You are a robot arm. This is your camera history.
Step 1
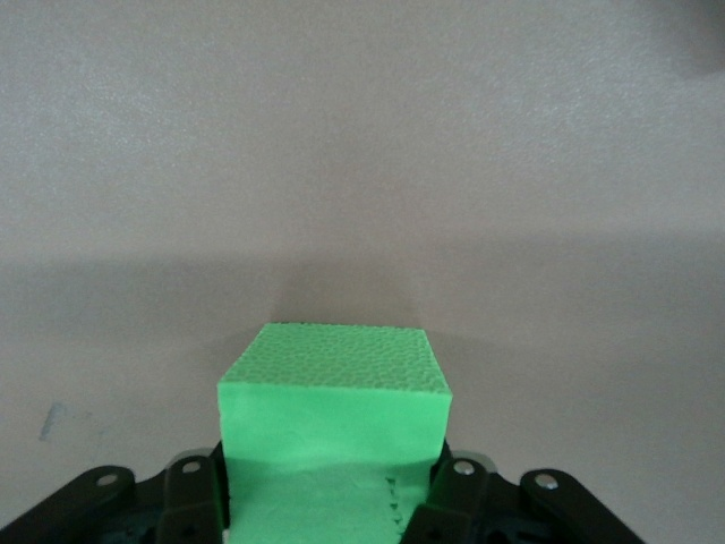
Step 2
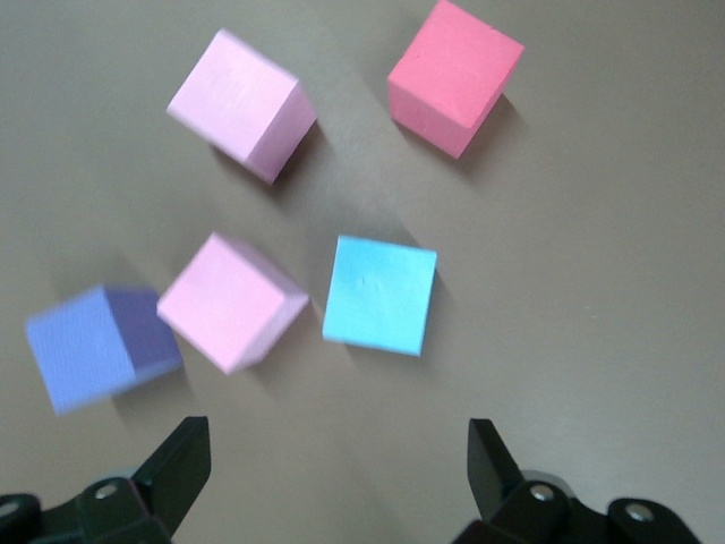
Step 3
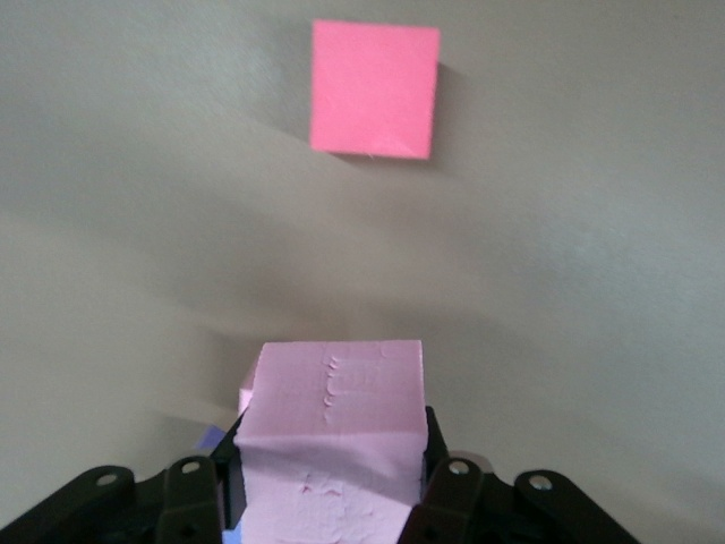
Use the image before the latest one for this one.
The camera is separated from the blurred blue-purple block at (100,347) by 276 mm.
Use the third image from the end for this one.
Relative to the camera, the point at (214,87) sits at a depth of 152 mm.
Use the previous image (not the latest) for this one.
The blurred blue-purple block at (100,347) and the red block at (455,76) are 276 mm apart.
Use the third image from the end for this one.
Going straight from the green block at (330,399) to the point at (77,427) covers 134 mm.
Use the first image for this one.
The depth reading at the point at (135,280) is 167 mm.
